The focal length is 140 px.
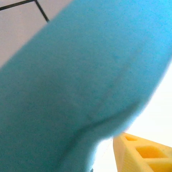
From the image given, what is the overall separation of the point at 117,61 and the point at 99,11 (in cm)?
6.7

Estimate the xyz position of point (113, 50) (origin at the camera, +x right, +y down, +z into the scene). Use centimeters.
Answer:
(3.2, -4.1, 16.6)

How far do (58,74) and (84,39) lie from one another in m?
0.05

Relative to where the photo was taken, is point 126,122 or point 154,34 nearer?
point 126,122

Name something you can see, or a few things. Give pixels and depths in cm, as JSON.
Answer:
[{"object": "teal panel", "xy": [73, 89], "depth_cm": 13.8}]

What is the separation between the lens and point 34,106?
0.407 ft

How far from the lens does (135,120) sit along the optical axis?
0.530 ft

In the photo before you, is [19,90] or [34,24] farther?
[34,24]

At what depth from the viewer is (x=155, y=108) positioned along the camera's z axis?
6.93 inches

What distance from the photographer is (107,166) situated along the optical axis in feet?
0.47

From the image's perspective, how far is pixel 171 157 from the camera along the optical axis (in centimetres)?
6.2

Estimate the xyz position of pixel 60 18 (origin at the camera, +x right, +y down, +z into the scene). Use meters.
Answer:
(-0.031, -0.081, 0.168)

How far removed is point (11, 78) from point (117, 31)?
0.428 feet

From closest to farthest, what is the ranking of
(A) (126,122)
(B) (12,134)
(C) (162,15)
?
(B) (12,134), (A) (126,122), (C) (162,15)

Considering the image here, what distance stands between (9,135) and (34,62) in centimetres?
7.1

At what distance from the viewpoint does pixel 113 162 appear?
0.15 m

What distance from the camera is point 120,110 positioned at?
14.8cm

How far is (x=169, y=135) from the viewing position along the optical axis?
172mm
